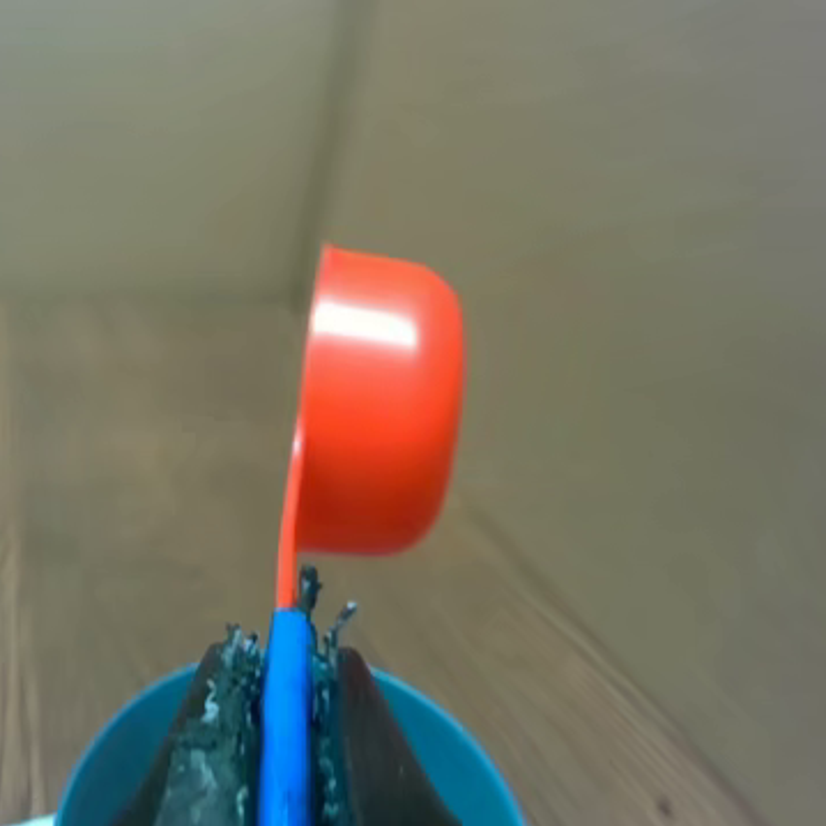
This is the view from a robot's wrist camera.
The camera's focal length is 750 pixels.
What lateral correction lines the TCP up with the blue bowl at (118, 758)? I need it in metres. No need to be exact.
Taken left-right from the claw, the blue bowl is located 0.08 m left.
Within 0.02 m, is the end effector aimed at the orange scoop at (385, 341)?
No.
Hand frame: the blue bowl's up/down offset from the tool axis? I need it in metres. No need to be exact.
The up/down offset of the blue bowl from the tool axis, in the gripper frame, is 0.18 m down.
camera to the orange scoop distance pls
I need it in metres. No need to be exact.
The picture puts the orange scoop at a depth of 0.13 m.
What distance along the pointing axis separates the jaws from the blue bowl? I need it in metres. No need to be exact.
Along the tool axis, the blue bowl sits beyond the tool tip by 0.14 m.
